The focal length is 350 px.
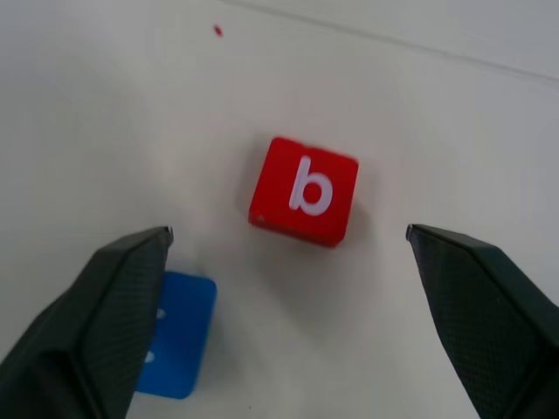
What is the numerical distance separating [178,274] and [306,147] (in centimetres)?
6.0

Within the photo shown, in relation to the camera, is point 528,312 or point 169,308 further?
point 169,308

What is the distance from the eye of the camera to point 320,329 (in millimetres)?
111

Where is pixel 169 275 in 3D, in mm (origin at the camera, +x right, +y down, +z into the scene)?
(-30, 19, 100)

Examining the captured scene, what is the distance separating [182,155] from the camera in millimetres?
129

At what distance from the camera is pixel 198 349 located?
0.095 meters

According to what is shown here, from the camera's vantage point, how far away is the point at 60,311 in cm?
6.0

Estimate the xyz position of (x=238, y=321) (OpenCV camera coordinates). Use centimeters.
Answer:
(-1.2, 3.6, 11.1)

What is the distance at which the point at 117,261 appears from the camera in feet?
0.228

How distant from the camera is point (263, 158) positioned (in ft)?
0.434

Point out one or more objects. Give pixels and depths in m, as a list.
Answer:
- small blue square block [177,334]: 0.094 m

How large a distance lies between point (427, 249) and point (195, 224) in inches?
2.92

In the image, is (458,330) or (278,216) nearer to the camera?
(458,330)

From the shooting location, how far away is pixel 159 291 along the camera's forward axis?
91 millimetres

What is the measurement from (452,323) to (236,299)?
0.209 ft

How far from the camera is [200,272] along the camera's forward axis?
0.375 feet

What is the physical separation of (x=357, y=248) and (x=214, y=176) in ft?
0.190

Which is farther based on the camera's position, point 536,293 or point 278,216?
point 278,216
